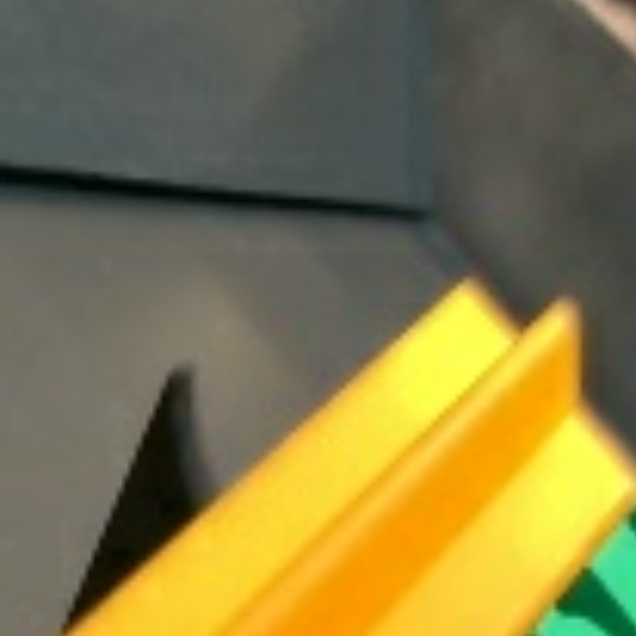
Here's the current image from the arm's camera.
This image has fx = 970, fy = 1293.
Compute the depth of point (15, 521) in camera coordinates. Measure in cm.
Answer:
28.2 cm.
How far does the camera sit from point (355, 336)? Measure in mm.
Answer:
479 mm.
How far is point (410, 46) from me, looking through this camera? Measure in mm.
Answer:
659 mm.
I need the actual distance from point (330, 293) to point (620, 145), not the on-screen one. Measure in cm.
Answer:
22.7 cm.
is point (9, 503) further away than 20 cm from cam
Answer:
Yes.
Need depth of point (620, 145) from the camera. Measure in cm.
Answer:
60.1 cm.
